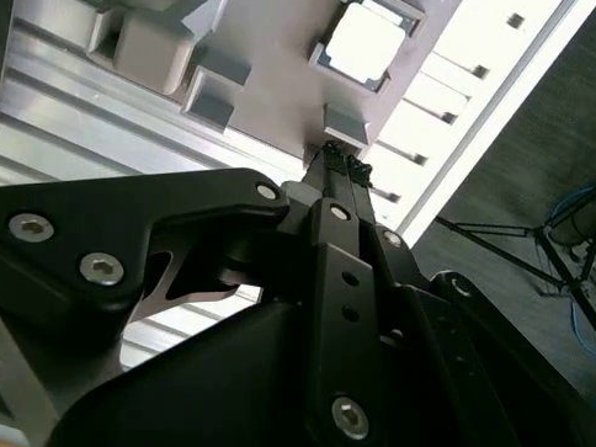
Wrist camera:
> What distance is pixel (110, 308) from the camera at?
It's 7.0 centimeters away.
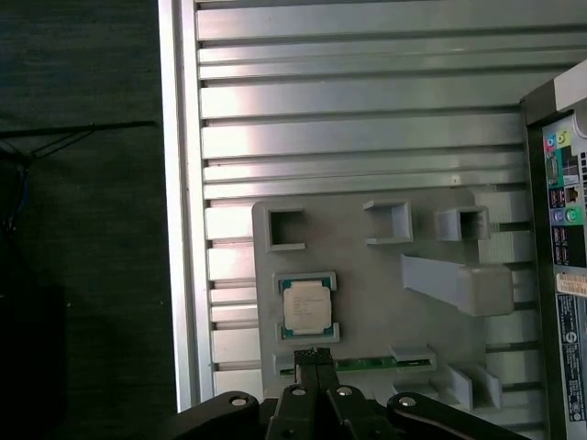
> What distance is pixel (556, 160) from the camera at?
It's 33.0 centimeters away.
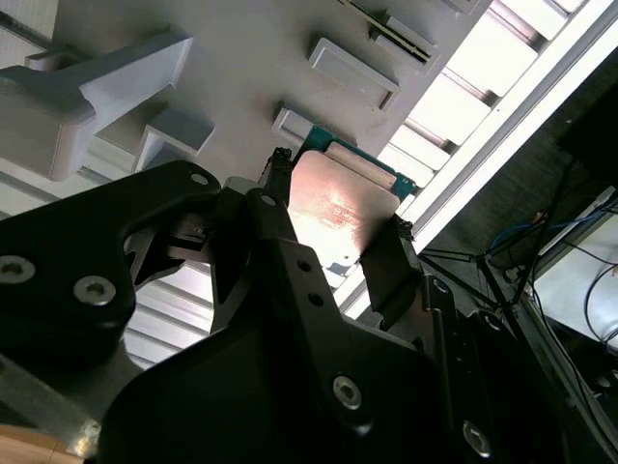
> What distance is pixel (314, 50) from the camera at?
It's 22.3 centimeters away.
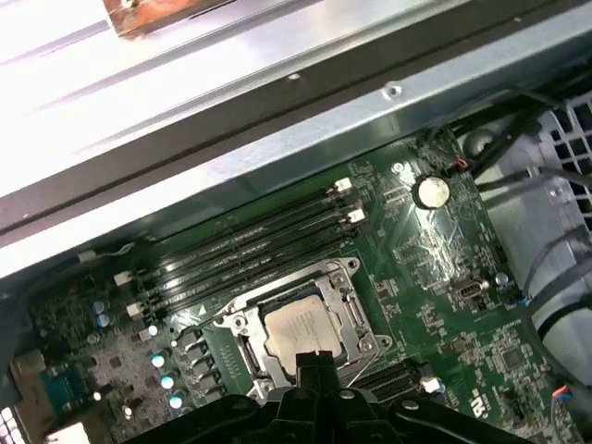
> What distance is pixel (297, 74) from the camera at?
It's 8.9 centimeters away.
